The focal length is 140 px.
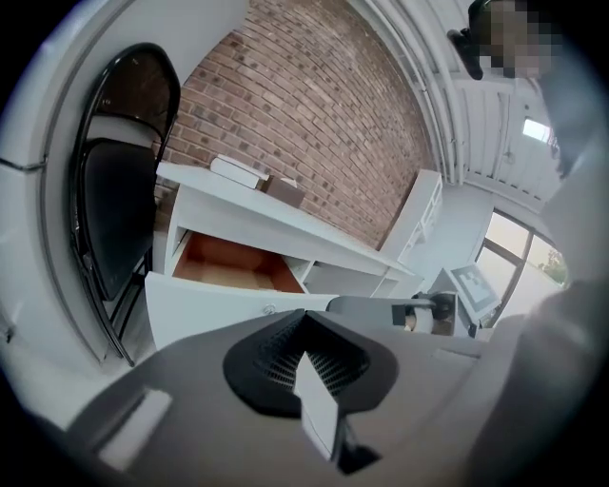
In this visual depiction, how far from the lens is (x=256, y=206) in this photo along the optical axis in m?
0.188

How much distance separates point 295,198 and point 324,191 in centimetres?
31.9

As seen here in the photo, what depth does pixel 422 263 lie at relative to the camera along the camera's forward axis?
2092 millimetres

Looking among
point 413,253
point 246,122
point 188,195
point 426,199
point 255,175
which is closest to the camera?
point 188,195

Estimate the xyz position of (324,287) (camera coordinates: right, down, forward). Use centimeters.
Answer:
(14.1, 32.5, 96.6)

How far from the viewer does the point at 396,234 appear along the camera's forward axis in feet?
4.896

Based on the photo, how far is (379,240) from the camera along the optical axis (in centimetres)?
164.4

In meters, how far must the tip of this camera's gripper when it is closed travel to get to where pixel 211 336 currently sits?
0.075

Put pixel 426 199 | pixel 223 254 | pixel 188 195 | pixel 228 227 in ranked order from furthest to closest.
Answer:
pixel 426 199 → pixel 223 254 → pixel 228 227 → pixel 188 195

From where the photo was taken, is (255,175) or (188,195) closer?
(188,195)

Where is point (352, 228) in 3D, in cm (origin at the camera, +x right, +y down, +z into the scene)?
(45.1, -11.4, 128.4)

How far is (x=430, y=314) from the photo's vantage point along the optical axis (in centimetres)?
10.2

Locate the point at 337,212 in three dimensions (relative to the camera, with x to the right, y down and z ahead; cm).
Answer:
(26.5, -22.5, 110.2)

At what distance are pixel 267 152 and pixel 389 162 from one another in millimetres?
1143

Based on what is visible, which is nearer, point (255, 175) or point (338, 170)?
point (255, 175)

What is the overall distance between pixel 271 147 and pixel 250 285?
26.78 inches

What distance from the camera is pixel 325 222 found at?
108.4 centimetres

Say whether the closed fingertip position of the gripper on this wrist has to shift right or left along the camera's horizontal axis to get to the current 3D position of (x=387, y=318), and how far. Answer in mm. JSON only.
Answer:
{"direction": "right", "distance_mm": 67}

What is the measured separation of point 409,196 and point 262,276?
1.830 meters

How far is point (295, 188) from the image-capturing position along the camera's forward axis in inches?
27.85

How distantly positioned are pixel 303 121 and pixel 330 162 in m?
0.312

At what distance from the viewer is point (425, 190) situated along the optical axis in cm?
131.4

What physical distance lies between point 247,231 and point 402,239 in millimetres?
1691

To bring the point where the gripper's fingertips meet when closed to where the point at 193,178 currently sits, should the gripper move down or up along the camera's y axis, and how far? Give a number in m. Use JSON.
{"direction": "up", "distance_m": 0.132}

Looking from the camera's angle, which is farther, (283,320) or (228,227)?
(228,227)

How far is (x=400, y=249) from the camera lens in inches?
56.38

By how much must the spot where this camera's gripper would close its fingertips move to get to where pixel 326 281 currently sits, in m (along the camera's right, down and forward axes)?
(0.151, 0.222, 0.849)
